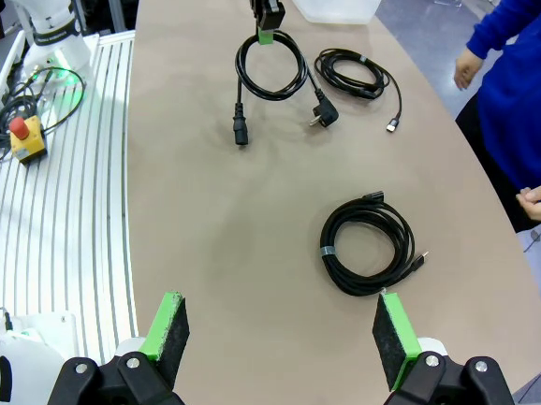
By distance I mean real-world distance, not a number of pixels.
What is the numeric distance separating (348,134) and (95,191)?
486 mm

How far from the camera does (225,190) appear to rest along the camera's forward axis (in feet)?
1.513

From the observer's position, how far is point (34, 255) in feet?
1.725

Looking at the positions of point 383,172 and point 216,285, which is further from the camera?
point 383,172

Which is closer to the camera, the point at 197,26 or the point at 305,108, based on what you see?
the point at 305,108

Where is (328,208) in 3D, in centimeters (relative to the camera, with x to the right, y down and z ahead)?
(7.9, 0.8, 46.1)

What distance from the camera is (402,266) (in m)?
0.410

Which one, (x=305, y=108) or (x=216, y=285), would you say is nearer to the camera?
(x=216, y=285)

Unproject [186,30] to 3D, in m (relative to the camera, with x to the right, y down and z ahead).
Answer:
(-0.181, -0.376, 0.653)

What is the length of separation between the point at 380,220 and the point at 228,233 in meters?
0.204

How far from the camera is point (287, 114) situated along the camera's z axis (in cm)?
54.3

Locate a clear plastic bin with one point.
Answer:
(339, 7)

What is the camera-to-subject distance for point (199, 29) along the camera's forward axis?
658mm

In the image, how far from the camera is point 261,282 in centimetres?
40.1

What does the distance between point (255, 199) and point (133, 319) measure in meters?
0.280

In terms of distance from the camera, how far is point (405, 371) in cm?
9.5

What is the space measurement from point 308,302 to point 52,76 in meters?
0.843

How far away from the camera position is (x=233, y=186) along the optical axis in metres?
0.465
